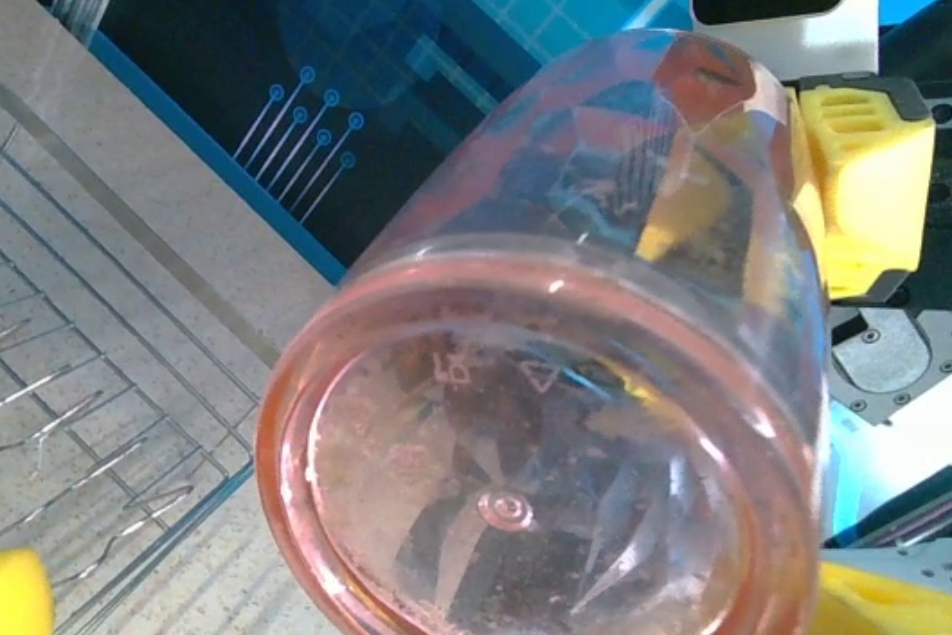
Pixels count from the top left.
how far forward along the approach axis is the dish rack at pixel (x=31, y=380) relative to the finger tips
[centimeters] -> 31.3
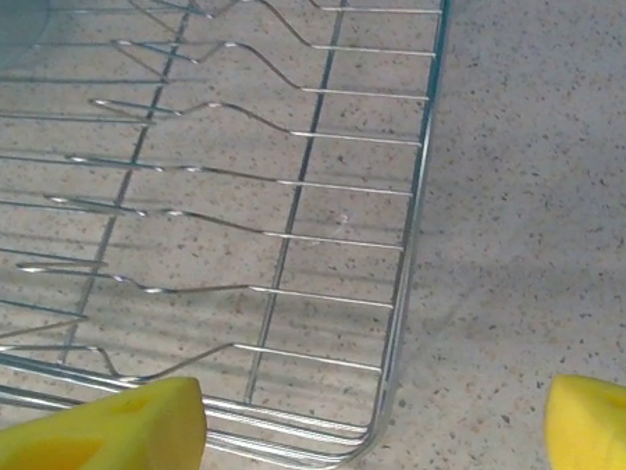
how far forward along the approach axis is the dish rack at pixel (x=182, y=195) relative to the finger tips
[centimeters] -> 24.1
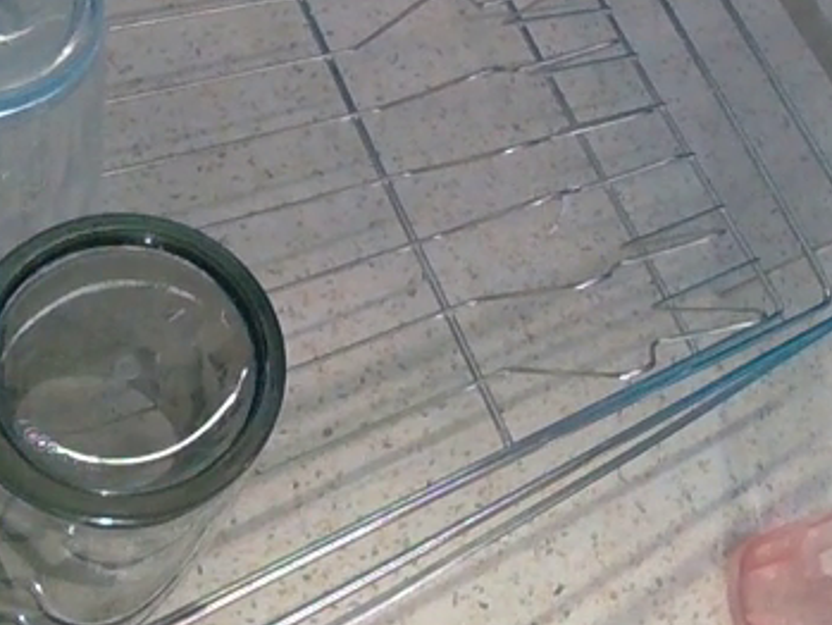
how far forward along the approach axis is the dish rack at pixel (x=470, y=51) relative to the finger tips
[centimeters] -> 38.1
